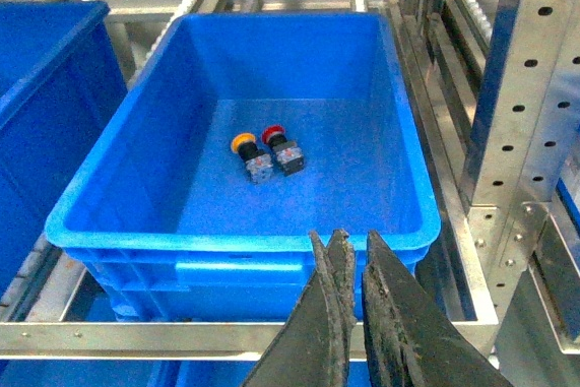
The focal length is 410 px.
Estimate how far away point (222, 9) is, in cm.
103.7
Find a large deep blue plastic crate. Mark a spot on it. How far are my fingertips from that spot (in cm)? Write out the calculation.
Where the fingertips would meet: at (355, 243), depth: about 10.0 cm
Large deep blue plastic crate: at (162, 212), depth: about 53.8 cm
Forward = object depth - fingertip depth = 53.8 - 10.0 = 43.8 cm
Right of the fingertips: about -22.3 cm
Down from the fingertips: about 5.8 cm
Total distance = sqrt(forward^2 + right^2 + down^2) = sqrt(43.8^2 + (-22.3)^2 + 5.8^2) = 49.5 cm
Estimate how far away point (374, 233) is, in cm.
10.1
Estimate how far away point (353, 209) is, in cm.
54.6
